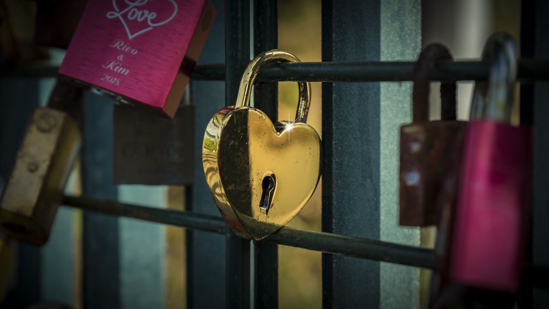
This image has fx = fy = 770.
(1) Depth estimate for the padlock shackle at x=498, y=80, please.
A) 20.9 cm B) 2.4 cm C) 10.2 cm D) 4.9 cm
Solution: A
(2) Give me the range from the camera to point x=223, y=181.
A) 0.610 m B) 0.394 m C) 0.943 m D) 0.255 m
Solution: D
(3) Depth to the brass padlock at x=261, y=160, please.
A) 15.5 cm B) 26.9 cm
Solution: B
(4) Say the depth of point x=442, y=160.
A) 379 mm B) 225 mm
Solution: B
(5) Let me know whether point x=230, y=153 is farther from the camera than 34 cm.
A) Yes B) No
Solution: B
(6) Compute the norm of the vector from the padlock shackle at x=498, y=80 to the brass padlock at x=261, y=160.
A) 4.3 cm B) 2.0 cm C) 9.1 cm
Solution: C
